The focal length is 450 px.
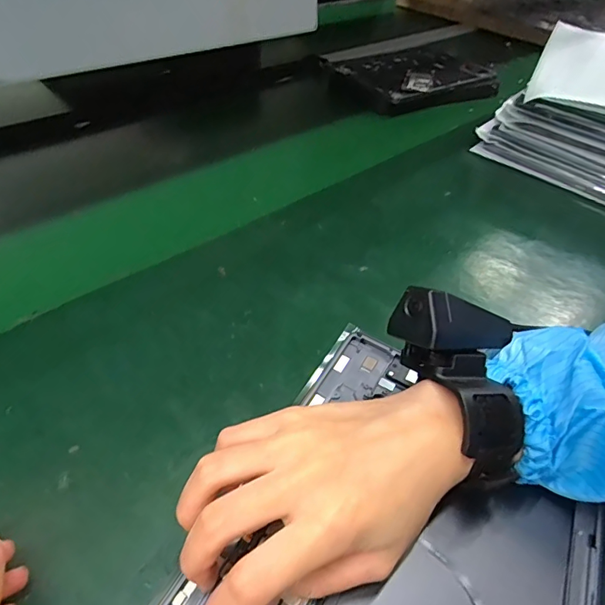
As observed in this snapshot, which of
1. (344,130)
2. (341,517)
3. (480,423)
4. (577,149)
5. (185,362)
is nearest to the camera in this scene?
(341,517)

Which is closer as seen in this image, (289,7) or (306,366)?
(306,366)

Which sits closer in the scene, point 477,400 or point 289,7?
point 477,400

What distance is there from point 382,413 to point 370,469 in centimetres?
3.6

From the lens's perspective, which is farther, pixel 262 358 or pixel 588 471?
pixel 262 358

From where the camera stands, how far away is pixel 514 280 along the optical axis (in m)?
0.41

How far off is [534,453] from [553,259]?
27.1cm

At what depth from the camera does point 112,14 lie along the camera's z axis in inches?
24.01

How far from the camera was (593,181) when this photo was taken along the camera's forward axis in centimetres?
52.4

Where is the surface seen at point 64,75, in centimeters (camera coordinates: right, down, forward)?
(-34.4, -32.7, 65.5)

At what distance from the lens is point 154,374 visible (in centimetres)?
30.7

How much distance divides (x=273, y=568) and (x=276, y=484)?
3.0 centimetres

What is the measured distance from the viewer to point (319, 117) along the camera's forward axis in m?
0.80

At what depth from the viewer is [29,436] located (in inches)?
10.59

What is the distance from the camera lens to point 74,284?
367 mm

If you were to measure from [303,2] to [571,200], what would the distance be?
0.45 metres

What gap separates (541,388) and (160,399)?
8.94 inches

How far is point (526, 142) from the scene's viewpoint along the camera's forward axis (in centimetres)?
55.0

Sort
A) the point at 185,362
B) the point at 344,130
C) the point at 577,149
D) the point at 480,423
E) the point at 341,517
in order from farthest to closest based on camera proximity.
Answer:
the point at 344,130 > the point at 577,149 > the point at 185,362 > the point at 480,423 > the point at 341,517

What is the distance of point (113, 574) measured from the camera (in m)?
0.23

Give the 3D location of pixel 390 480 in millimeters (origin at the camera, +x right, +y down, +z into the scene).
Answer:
(38, 76, 194)

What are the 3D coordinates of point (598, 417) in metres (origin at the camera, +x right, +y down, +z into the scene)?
(0.139, 0.054, 0.213)

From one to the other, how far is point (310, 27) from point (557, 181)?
411 millimetres
